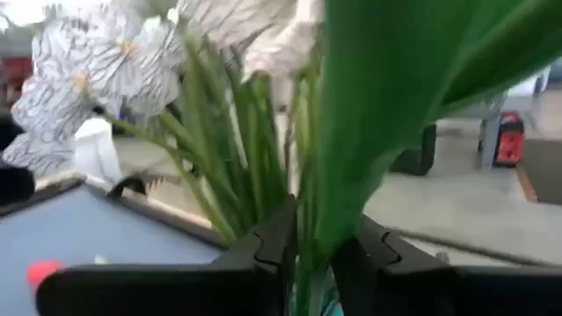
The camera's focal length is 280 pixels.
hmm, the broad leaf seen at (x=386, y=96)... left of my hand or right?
right
